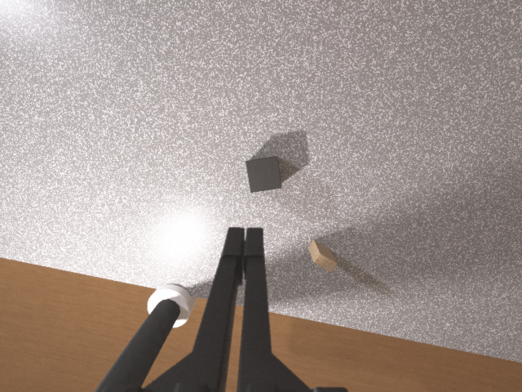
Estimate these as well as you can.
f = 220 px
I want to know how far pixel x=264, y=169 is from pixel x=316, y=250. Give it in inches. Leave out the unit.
7
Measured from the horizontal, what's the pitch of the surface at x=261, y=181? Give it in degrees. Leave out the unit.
0
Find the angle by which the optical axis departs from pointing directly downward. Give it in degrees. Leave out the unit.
12
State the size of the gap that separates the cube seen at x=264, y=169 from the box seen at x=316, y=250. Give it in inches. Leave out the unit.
5
